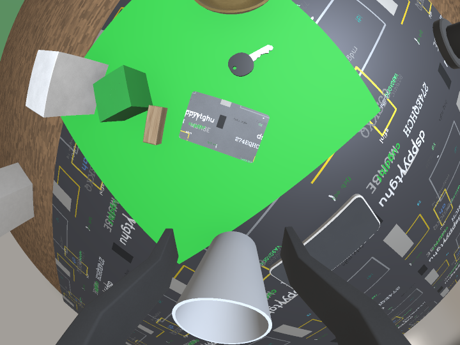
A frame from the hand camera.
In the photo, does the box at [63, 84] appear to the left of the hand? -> Yes.
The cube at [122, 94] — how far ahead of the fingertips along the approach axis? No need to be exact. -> 0.08 meters.
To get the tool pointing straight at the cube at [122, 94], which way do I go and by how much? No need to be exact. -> 0.10 meters to the left, 0.09 meters up.
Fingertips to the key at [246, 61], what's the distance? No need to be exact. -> 0.17 meters.
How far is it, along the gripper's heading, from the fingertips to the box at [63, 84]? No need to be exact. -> 0.07 meters.
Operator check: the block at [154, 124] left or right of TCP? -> Left.
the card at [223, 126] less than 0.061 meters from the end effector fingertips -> No.
